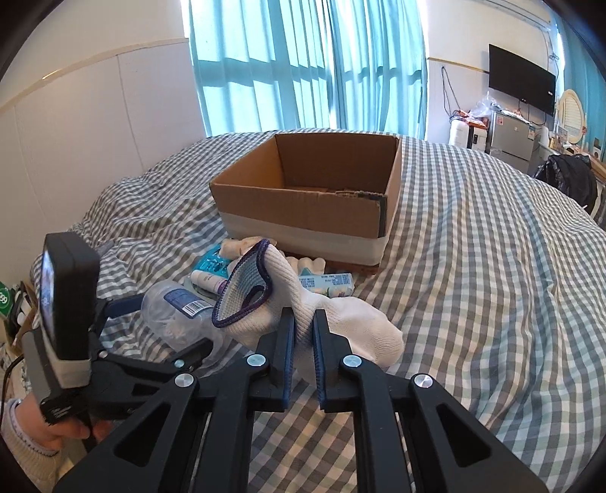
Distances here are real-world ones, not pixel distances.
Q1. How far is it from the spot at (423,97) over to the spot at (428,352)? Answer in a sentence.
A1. I'd say 227.8 cm.

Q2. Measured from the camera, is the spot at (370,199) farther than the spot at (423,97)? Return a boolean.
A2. false

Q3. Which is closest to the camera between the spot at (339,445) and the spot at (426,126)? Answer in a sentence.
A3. Pretty sure it's the spot at (339,445).

